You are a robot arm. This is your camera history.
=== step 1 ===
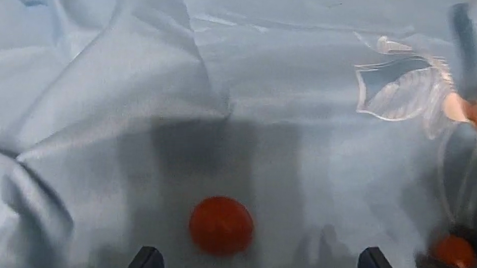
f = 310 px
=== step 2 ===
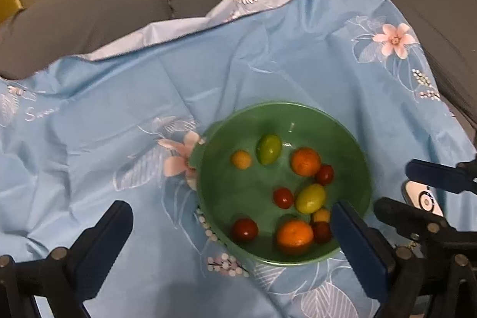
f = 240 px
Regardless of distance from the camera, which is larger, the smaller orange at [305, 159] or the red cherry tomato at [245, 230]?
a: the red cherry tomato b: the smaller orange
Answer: b
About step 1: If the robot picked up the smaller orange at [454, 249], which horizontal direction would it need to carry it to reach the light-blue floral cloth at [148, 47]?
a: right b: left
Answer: b
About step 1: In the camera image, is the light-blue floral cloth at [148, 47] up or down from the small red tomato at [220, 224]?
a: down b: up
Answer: b
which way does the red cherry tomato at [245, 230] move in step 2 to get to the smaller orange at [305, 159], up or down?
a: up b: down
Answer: a
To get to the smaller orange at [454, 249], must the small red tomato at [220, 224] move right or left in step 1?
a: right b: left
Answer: a
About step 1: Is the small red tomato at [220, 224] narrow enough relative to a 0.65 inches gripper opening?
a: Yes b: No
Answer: b
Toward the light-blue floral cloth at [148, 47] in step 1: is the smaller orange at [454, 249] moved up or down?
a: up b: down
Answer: a
